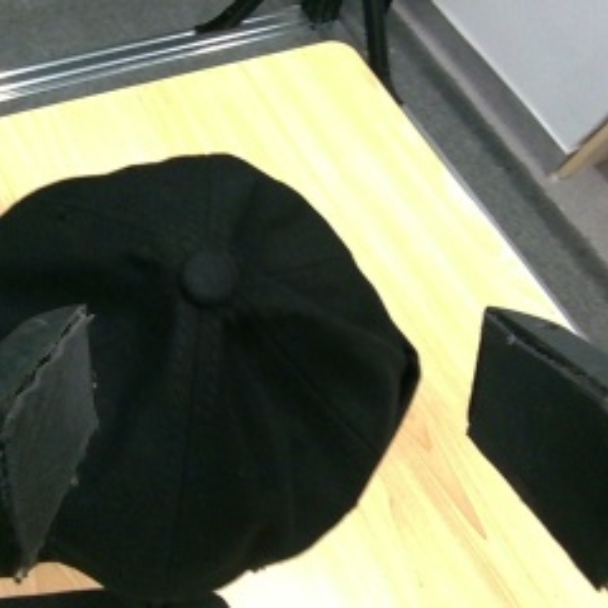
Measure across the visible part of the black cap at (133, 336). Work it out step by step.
Actual size ≈ 16.4 cm
Edge pixels: (10, 209), (323, 533)
Size in pixels = √((323 - 10)² + (533 - 209)²) = 450 px
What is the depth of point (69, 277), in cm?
17.3
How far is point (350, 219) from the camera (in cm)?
50.6
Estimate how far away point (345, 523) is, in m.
0.386
